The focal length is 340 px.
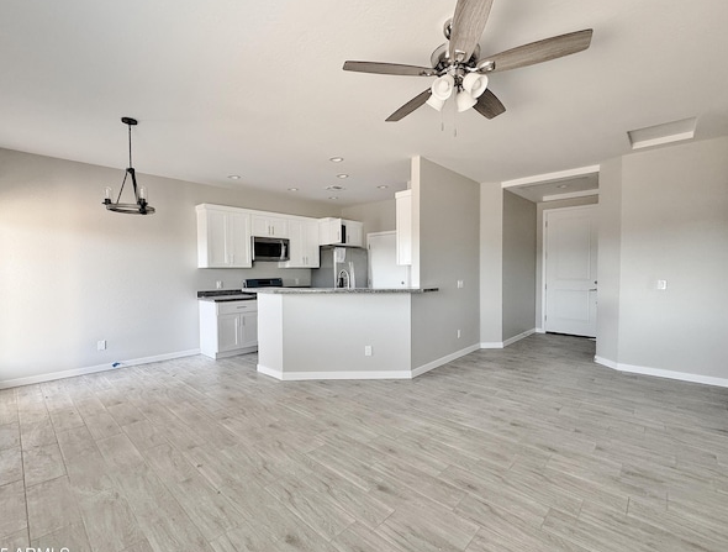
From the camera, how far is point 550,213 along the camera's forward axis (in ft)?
21.4

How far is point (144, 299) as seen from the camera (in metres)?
4.83

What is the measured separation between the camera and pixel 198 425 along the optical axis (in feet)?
9.32

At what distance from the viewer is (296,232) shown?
645 cm

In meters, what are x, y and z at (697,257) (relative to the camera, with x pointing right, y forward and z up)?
(3.70, 3.75, 0.20)

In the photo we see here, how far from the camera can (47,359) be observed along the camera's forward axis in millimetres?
4080

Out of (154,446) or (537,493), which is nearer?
(537,493)

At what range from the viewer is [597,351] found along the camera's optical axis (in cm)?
456

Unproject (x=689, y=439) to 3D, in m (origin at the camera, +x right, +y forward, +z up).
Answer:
(2.46, 2.53, -1.23)

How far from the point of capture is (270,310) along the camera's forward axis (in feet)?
13.7

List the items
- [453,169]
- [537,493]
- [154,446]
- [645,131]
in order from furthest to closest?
[453,169] → [645,131] → [154,446] → [537,493]

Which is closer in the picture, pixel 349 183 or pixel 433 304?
pixel 433 304

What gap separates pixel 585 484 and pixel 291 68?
3256mm

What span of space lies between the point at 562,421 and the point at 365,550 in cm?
209

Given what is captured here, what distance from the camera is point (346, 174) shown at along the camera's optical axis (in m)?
5.01

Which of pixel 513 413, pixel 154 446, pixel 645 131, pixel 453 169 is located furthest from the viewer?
pixel 453 169

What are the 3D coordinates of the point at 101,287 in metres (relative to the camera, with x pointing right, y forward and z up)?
(-3.45, 4.48, -0.15)

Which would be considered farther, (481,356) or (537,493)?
(481,356)

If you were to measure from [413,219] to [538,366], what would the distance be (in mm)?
2533

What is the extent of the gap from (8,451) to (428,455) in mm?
3058

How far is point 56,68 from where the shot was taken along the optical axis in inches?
91.2

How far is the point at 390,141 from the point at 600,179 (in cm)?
297

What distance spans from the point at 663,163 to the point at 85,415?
6589 millimetres
